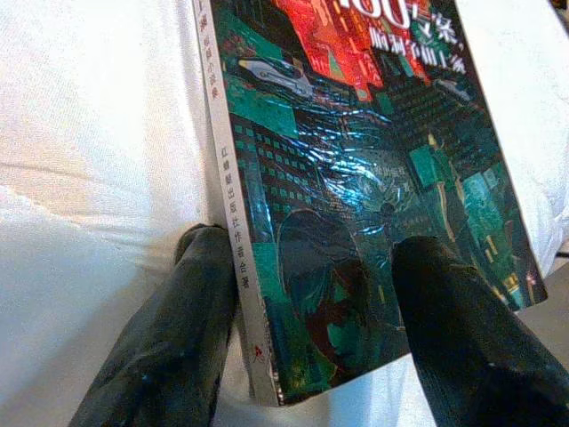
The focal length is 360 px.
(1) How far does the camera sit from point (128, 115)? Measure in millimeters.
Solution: ~91 millimeters
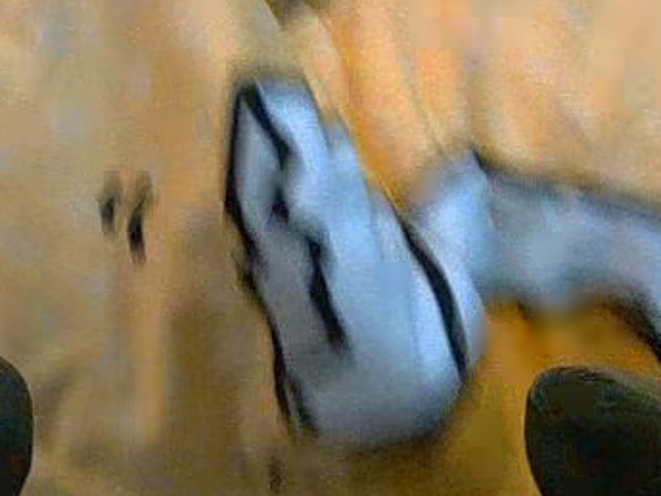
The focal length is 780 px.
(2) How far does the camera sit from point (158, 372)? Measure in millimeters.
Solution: ~277 millimeters
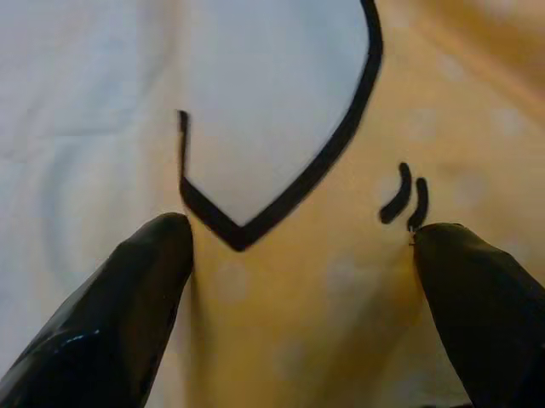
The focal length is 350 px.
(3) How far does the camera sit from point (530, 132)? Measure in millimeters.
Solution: ~102 millimeters
